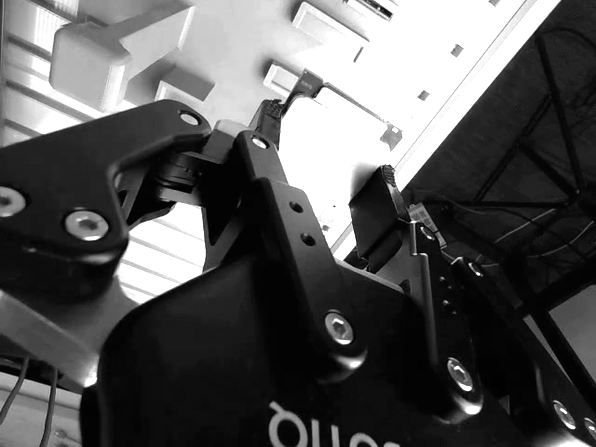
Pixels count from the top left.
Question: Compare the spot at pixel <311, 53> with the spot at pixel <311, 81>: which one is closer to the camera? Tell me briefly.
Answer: the spot at pixel <311, 81>

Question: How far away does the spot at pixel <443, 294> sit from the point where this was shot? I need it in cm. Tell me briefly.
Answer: 9.6 cm or so.

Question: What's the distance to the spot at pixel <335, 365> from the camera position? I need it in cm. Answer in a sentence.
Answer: It's about 6.2 cm away.

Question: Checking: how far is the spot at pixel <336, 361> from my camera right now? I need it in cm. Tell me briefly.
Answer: Somewhere near 6.2 cm.

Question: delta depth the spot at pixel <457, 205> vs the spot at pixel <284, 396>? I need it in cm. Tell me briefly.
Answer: 125.9 cm farther.

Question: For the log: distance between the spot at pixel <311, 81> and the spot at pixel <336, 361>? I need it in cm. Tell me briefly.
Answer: About 10.4 cm, straight-line.

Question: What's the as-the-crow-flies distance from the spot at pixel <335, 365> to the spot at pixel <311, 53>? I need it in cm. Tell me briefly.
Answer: Straight line: 26.7 cm.

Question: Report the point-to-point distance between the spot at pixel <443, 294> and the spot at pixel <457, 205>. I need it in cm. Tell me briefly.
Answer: Close to 134.1 cm.

